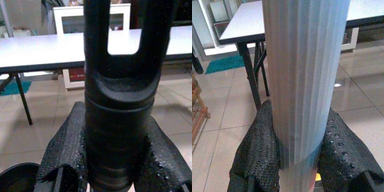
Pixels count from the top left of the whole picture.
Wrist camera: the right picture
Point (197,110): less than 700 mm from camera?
no
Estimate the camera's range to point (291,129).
60 mm
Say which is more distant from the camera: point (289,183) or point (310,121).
point (289,183)
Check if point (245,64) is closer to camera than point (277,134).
no
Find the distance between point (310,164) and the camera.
74 mm
